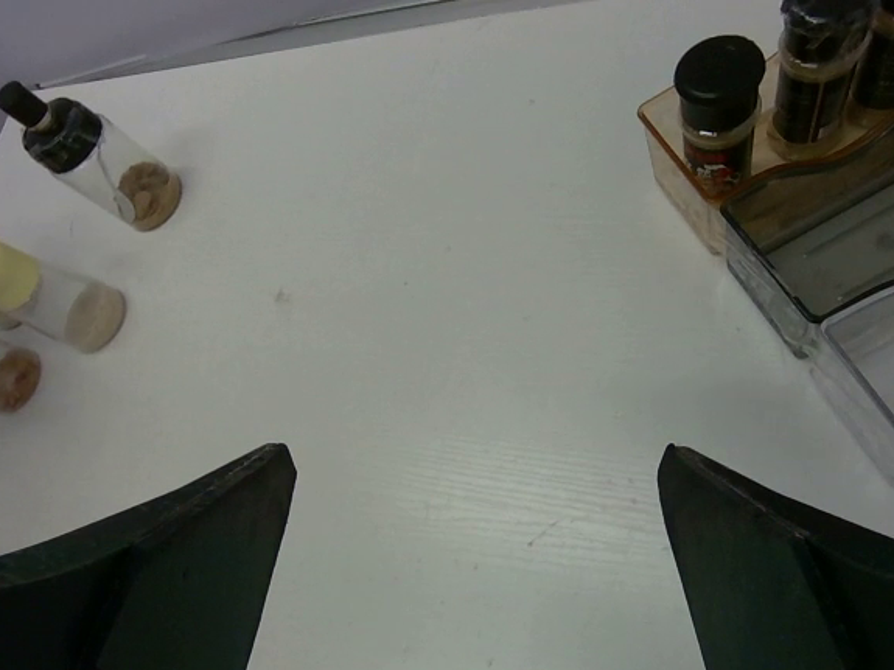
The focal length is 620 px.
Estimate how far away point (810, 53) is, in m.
0.293
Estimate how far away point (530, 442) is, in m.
0.371
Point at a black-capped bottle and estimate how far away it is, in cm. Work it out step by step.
Pixel: (720, 73)
Edge pixels: (679, 109), (757, 119)
Span in the image = √((757 - 679)² + (119 - 109)²) = 79 px
True span ≈ 3.9 cm
Distance from the camera = focal length · true span / span in the image = 620 · 3.9 / 79 = 30.6 cm
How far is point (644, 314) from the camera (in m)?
0.372
